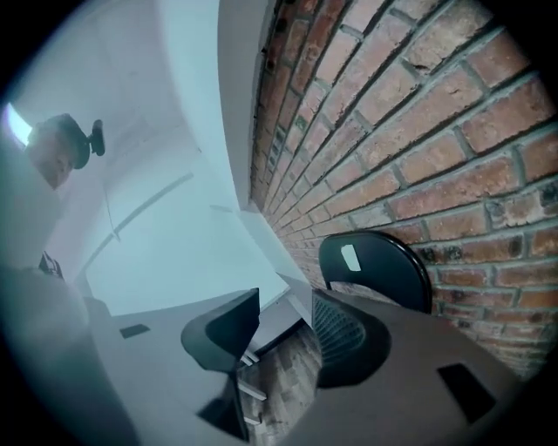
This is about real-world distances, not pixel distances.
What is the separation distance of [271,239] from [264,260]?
0.20 m

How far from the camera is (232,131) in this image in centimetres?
36.1

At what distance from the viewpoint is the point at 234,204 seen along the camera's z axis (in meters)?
1.10

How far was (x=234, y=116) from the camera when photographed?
1.015ft

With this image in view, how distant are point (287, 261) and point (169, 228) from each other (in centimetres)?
119.0

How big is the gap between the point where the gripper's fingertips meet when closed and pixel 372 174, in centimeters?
25.8

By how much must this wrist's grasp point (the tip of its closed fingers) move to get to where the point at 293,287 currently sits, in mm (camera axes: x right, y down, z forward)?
(111, 508, 1039)

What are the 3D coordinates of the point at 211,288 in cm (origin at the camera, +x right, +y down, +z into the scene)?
(-64.7, 57.5, 105.8)

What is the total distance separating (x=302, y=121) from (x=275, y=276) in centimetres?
98.3

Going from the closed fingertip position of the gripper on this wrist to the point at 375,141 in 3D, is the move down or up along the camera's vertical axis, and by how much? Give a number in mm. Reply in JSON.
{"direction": "up", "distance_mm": 197}

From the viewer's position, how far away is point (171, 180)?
112.8 centimetres

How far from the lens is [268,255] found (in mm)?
1147

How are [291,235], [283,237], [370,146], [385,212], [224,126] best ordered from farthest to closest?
[283,237]
[291,235]
[224,126]
[385,212]
[370,146]

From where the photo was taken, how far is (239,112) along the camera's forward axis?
0.31 meters

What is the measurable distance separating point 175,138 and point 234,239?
1.50 metres

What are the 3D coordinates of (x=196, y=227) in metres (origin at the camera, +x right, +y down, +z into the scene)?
(-0.807, 0.016, 1.120)

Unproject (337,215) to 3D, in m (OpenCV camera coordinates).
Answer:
(0.162, -0.030, 0.365)

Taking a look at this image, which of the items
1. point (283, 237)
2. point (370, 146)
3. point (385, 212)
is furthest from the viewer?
point (283, 237)

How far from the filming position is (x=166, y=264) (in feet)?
3.29

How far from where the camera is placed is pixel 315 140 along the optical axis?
0.918 feet

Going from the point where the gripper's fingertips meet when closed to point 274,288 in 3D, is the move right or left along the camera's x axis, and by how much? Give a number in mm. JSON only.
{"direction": "left", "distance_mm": 43}

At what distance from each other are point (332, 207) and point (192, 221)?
1.26 m

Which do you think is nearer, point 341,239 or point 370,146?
point 370,146

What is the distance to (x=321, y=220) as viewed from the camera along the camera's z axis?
453 mm

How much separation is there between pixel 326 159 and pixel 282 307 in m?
1.33

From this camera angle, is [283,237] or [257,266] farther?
[257,266]

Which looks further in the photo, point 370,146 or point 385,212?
point 385,212
